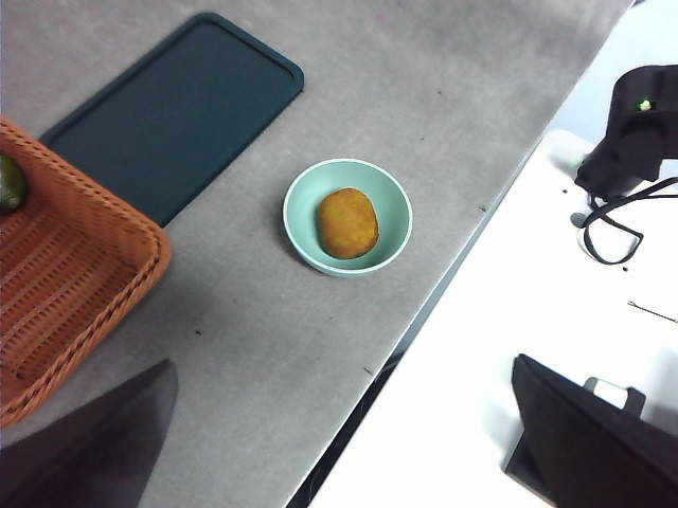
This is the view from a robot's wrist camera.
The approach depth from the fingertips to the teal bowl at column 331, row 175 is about 14.5 inches.
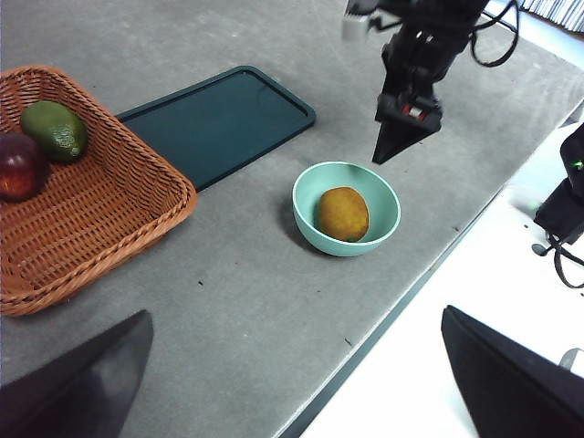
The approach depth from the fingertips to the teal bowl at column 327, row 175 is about 14.7 inches.
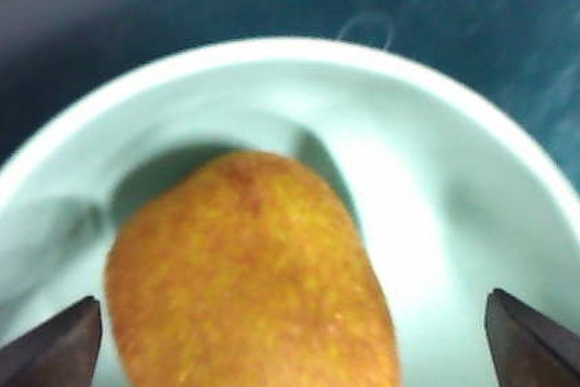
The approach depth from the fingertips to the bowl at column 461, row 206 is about 1.5 inches.
